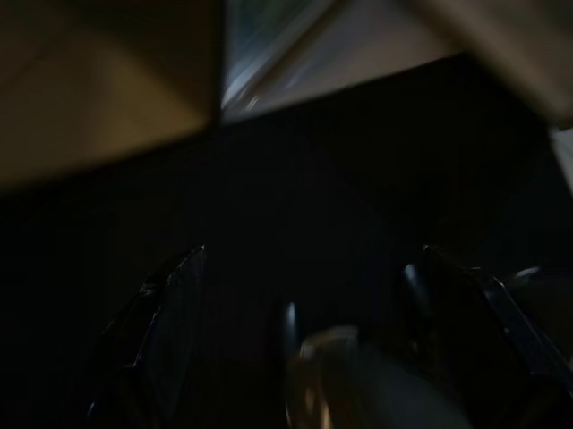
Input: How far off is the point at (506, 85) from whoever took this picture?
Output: The depth is 89.5cm.
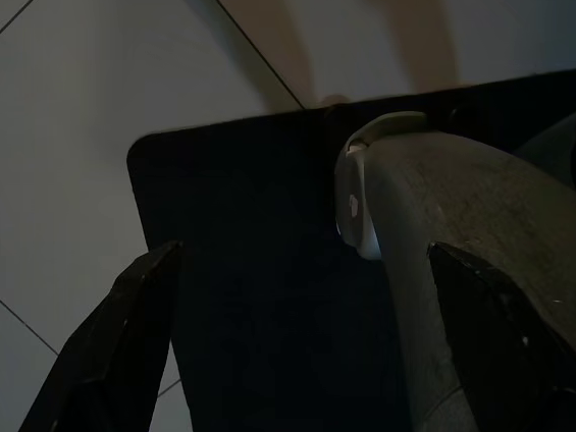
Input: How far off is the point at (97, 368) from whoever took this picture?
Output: The depth is 6.8cm.
